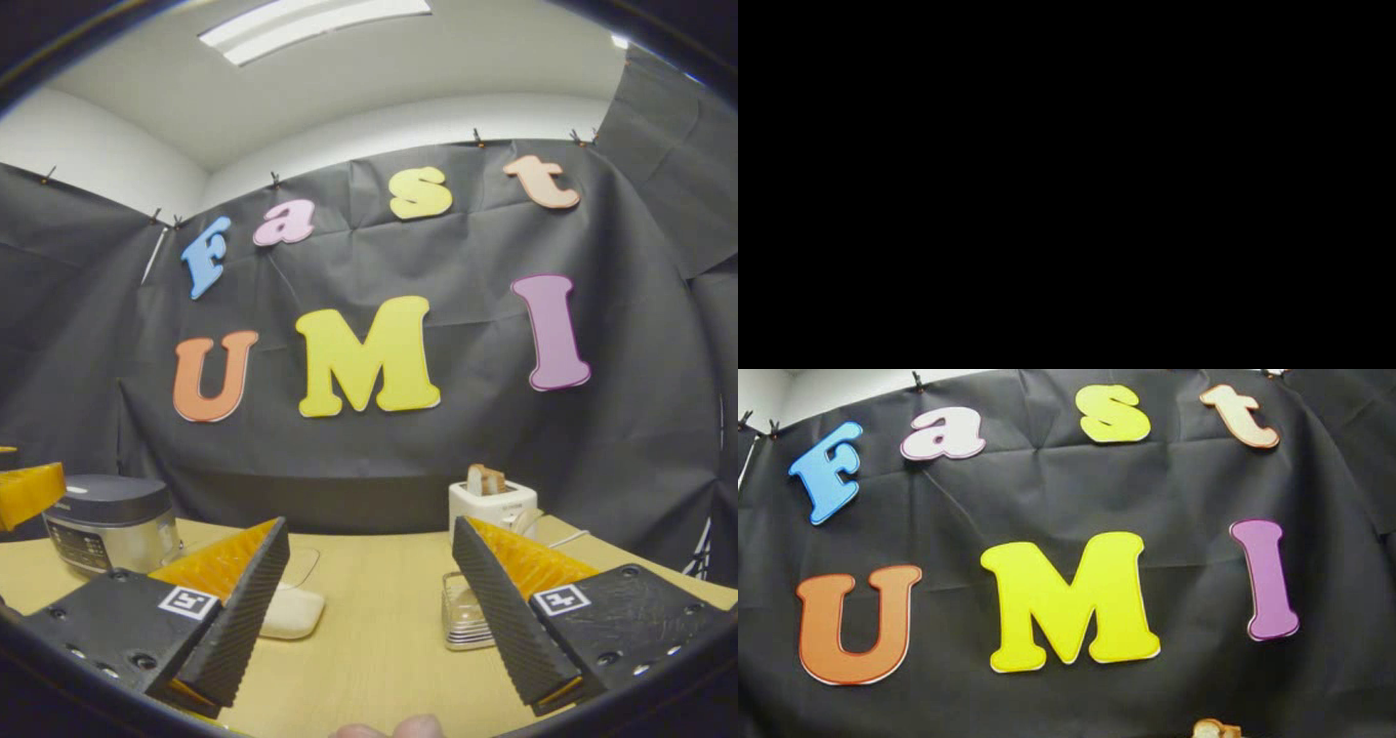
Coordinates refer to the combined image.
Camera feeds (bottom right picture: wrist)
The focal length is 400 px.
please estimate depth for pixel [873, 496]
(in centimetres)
90
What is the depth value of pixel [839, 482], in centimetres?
92
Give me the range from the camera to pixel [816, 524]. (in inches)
34
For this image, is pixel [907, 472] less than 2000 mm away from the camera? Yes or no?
yes
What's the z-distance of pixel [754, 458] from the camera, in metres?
0.97
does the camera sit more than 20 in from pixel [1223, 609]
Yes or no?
yes
